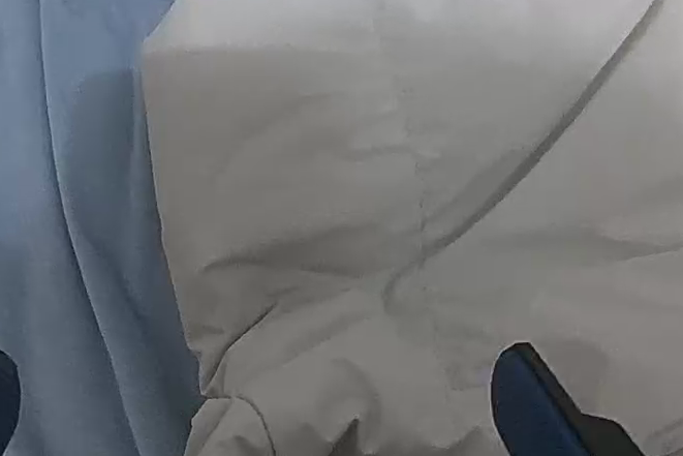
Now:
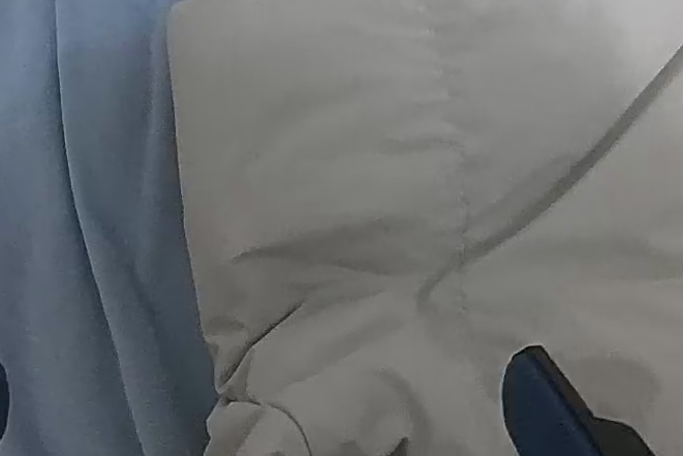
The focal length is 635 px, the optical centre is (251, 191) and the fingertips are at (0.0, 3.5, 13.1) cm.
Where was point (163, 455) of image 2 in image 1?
[157, 454]
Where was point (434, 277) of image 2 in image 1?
[396, 274]
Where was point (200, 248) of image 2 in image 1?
[178, 261]
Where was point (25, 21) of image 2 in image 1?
[16, 59]
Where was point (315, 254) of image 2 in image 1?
[282, 260]
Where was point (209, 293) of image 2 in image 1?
[188, 302]
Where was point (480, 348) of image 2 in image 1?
[444, 340]
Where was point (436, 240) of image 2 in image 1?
[395, 240]
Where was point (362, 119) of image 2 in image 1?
[318, 131]
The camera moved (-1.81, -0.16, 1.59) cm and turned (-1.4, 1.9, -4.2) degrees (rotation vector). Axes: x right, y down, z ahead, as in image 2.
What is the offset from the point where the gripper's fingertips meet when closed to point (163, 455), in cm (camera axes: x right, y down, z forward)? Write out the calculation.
Same point in image 1: (157, 454)
Lens distortion: large, but it has little effect on this depth
Without the rotation = (157, 454) rotated by (1.4, -1.9, 4.2) degrees = (118, 429)
Shift in x = 118 - 163 = -45 px
Pixels from centre = 118 - 251 = -133 px
Depth = (focal length * move right - pixels from centre * move ahead) / shift = (635 * (-1.81) - (-133) * 1.59) / (-45) = (-1149.35 - (-211.47)) / (-45) = -937.88 / (-45) = 20.8 cm
Right of the camera ~ -3.1 cm
Down from the camera ~ 9.3 cm
Offset = (right, down, depth) - fingertips = (-3.1, 9.3, 20.8) - (0.0, 3.5, 13.1) = (-3.1, 5.8, 7.7) cm
Between the fingers? no
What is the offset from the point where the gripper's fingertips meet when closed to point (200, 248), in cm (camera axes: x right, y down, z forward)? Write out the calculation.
Same point in image 1: (178, 261)
Lens distortion: small
Without the rotation = (178, 261) rotated by (1.4, -1.9, 4.2) degrees = (152, 239)
Shift in x = 152 - 200 = -48 px
Pixels from centre = 152 - 251 = -99 px
Depth = (focal length * move right - pixels from centre * move ahead) / shift = (635 * (-1.81) - (-99) * 1.59) / (-48) = (-1149.35 - (-157.41)) / (-48) = -991.94 / (-48) = 20.7 cm
Right of the camera = (x - centre x) * depth / focal length = (200 - 251) * 20.7 / 635 = -1.7 cm
Down from the camera = (y - centre y) * depth / focal length = (248 - 191) * 20.7 / 635 = 1.9 cm
Offset = (right, down, depth) - fingertips = (-1.7, 1.9, 20.7) - (0.0, 3.5, 13.1) = (-1.7, -1.6, 7.6) cm
Between the fingers? no
